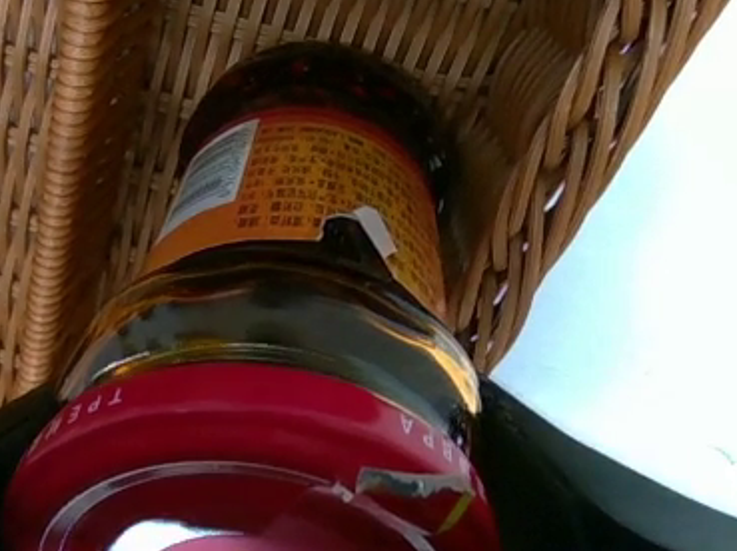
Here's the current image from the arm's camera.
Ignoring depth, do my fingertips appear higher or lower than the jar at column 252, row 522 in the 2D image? higher
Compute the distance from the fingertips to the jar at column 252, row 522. roughly 59 millimetres
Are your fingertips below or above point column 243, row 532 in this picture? above
